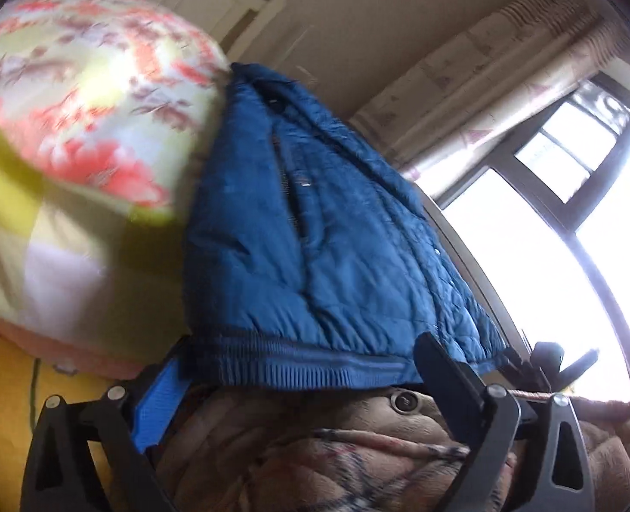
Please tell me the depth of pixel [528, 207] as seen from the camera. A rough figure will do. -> Around 894 millimeters
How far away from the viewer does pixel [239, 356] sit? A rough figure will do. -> Around 87 millimeters
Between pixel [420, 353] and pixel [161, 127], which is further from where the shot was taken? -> Pixel [161, 127]
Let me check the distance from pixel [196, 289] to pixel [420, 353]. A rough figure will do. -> Around 96 millimeters
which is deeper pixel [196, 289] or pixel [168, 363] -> Pixel [196, 289]
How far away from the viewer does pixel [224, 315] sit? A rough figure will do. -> Around 93 millimeters
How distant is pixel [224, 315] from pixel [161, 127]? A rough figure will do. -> Around 156 millimeters
